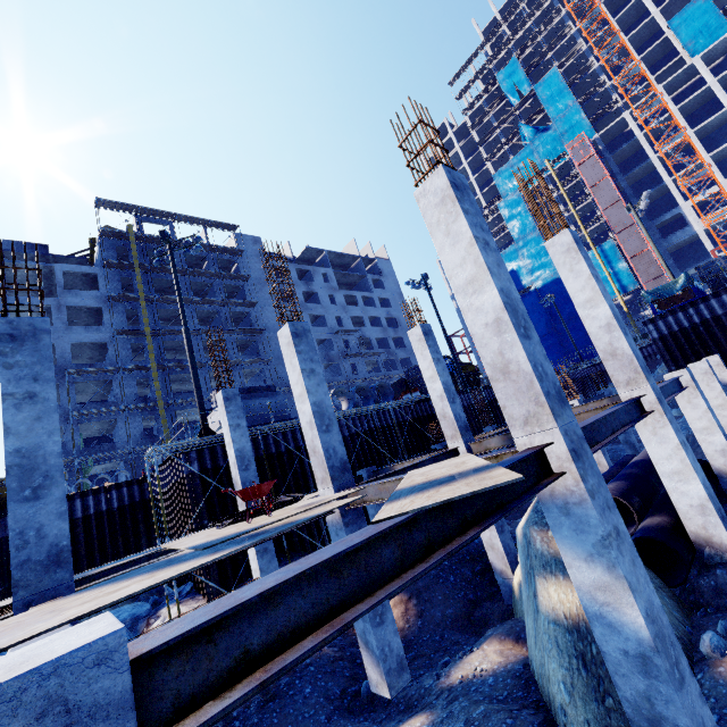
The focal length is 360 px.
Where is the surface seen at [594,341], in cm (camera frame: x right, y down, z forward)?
(534, -51, 839)

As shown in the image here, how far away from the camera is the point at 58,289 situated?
117ft

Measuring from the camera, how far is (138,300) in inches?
1545

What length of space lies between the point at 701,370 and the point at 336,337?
45091 mm

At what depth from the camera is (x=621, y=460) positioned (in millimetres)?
12602

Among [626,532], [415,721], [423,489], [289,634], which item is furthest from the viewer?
[415,721]

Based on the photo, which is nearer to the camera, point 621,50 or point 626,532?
point 626,532

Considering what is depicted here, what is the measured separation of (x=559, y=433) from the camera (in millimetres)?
4352

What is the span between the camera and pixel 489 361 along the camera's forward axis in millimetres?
4973

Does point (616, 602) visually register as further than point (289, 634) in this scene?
Yes

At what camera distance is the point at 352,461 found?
19953 mm

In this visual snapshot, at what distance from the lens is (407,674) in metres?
7.27

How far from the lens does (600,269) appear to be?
53.5m

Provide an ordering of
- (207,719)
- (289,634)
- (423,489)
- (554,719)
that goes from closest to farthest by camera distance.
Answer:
(207,719) → (289,634) → (423,489) → (554,719)

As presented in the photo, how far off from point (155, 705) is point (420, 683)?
882 cm

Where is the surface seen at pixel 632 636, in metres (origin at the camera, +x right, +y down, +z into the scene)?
(2.90, 2.95, 3.93)

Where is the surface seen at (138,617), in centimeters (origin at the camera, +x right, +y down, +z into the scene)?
(-849, 955, 1368)

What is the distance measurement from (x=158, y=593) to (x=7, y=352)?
47.6ft

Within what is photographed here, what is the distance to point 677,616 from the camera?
6.25m

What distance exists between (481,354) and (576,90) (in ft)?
260

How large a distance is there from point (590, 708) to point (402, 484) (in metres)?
4.12

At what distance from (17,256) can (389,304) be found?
51.1 metres

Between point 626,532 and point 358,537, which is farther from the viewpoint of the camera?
point 626,532
